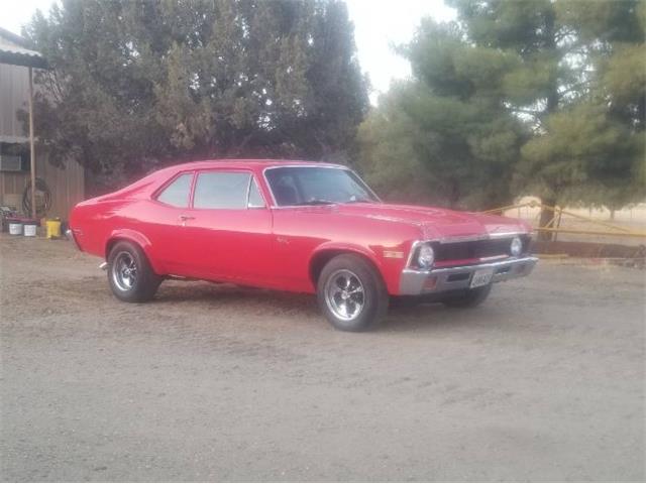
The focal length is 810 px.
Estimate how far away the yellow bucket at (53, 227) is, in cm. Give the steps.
Edge pixels: (53, 219), (53, 239)
Actual size: about 38.5 cm
Size in the image = 239 - 219 = 20 px
Distance = focal length * actual size / size in the image = 810 * 38.5 / 20 = 1559.2 cm
